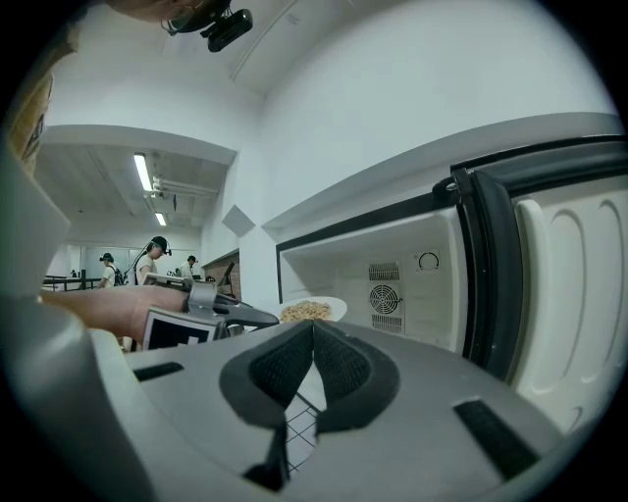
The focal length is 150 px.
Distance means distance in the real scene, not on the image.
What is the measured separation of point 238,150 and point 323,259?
1.16m

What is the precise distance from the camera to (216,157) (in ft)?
3.22

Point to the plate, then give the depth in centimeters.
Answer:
[315,309], 26.2 centimeters

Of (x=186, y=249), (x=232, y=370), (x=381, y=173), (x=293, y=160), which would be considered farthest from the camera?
(x=186, y=249)

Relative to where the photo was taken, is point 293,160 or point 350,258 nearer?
point 350,258

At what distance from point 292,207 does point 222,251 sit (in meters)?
1.80

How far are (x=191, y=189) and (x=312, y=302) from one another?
131.47 inches

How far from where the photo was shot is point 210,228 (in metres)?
2.93

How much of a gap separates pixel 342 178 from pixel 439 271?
41.8 centimetres

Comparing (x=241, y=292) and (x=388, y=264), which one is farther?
(x=241, y=292)

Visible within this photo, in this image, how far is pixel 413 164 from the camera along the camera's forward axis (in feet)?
1.30

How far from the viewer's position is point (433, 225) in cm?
14.4

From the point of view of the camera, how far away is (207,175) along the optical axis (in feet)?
7.62

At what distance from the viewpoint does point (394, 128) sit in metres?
0.35

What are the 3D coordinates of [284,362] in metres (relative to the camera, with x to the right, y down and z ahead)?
(-0.018, 0.066, 0.074)

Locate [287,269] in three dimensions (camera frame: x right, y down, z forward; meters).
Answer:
(-0.071, 0.053, 0.392)

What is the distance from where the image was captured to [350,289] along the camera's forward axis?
0.46 m

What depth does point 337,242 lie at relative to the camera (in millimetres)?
251
